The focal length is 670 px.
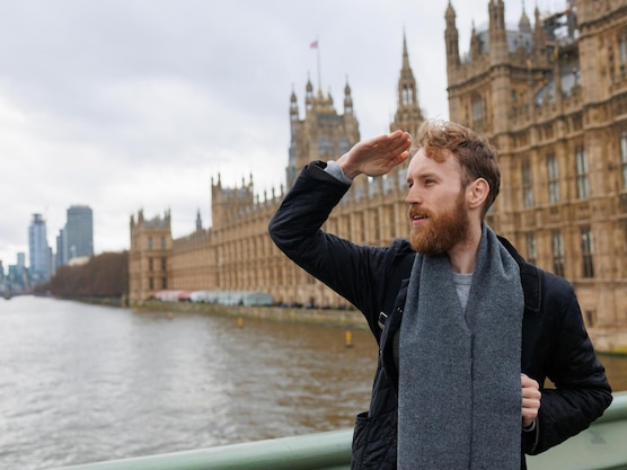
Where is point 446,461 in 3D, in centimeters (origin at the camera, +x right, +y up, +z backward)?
(31, -54, -159)

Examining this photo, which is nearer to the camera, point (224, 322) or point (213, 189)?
point (224, 322)

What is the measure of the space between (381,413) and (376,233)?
3699 cm

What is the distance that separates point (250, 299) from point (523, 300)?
166 ft

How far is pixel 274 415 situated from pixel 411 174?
13.3 metres

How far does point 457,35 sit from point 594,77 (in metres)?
8.71

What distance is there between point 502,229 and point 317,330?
1349cm

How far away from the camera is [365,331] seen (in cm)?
3271

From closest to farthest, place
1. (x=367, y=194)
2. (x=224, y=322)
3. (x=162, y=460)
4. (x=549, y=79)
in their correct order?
1. (x=162, y=460)
2. (x=549, y=79)
3. (x=367, y=194)
4. (x=224, y=322)

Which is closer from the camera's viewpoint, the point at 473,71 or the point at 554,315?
the point at 554,315

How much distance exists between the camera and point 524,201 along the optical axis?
2402 centimetres

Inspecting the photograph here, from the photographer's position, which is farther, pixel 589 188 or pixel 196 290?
pixel 196 290

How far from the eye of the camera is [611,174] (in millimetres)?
19841

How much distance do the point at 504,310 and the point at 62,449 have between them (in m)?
12.5

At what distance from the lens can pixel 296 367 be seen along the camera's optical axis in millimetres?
21309

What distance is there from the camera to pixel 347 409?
14405 mm

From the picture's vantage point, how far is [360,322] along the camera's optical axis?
33271 millimetres

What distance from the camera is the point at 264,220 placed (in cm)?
5600

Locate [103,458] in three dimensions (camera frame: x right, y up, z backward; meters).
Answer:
(-3.67, -3.90, -11.69)

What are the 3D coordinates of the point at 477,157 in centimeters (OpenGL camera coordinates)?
(42, 20, -174)

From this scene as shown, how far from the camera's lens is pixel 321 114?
71.2 meters

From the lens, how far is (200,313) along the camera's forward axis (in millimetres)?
60946

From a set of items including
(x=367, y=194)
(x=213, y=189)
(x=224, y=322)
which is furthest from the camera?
(x=213, y=189)
